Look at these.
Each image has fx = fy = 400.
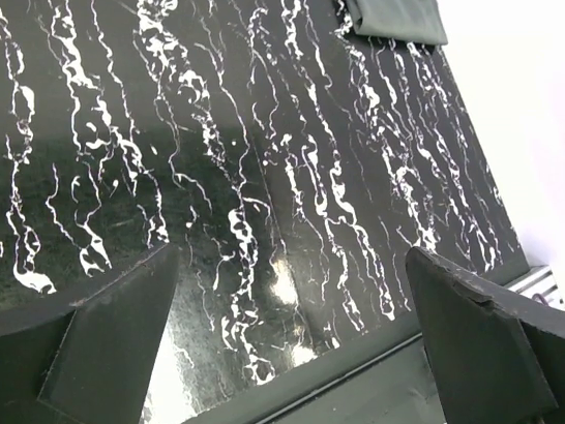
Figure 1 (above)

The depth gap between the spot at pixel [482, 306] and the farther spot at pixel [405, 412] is 0.451 m.
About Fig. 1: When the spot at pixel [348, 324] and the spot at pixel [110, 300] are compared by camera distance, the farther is the spot at pixel [348, 324].
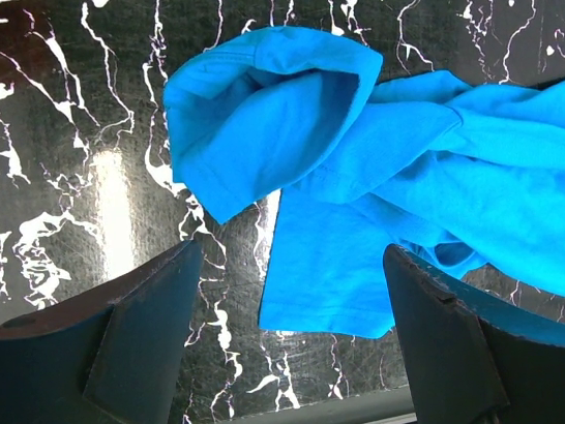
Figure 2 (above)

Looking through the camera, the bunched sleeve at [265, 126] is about 0.224 m away.
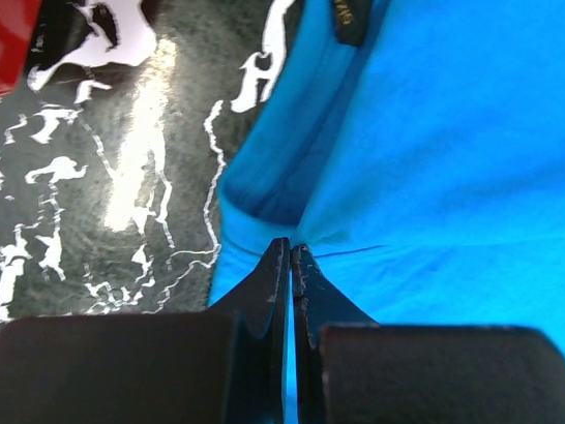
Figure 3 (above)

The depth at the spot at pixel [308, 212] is 0.160 m.
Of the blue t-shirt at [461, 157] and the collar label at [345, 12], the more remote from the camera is the blue t-shirt.
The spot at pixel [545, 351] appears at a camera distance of 0.032 m.
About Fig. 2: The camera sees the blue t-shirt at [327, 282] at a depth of 0.284 m.
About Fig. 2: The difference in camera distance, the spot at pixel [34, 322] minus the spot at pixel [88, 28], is -0.153 m.
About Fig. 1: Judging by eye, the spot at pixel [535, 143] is 0.765 m from the camera.
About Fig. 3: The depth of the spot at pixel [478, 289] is 0.197 m.
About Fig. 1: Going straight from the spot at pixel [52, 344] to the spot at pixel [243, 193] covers 0.439 m.
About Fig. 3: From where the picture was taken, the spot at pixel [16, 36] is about 0.123 m away.
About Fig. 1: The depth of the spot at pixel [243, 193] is 0.512 m.
